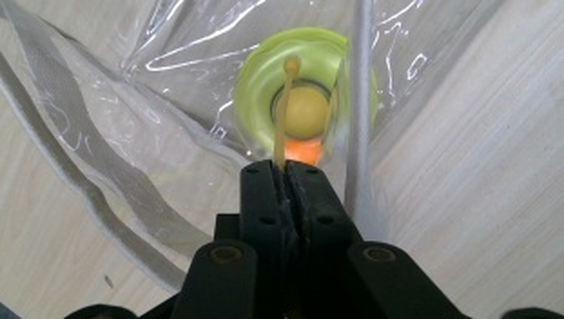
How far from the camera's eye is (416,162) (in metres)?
0.312

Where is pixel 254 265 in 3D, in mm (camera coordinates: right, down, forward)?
(-5, 19, 70)

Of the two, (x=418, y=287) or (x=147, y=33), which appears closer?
(x=418, y=287)

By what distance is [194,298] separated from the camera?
60 mm

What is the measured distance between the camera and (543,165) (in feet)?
0.991

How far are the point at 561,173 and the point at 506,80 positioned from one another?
7.9 cm

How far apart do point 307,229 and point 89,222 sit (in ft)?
1.112

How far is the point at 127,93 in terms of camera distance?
0.329 m

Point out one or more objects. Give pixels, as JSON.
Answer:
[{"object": "toy", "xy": [305, 93]}, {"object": "thin yellow strip", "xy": [282, 135]}]

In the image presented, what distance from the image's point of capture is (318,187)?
0.352 ft

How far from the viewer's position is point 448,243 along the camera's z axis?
0.323 metres

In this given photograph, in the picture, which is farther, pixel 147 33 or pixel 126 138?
pixel 126 138

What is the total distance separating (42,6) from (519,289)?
0.457 meters

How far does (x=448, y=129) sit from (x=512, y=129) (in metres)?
0.042

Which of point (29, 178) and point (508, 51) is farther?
point (29, 178)

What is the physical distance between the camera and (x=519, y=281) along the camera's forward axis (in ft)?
1.057

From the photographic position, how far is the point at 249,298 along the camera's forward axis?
0.061 m

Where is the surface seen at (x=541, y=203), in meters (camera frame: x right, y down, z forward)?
(0.191, 0.033, 0.308)
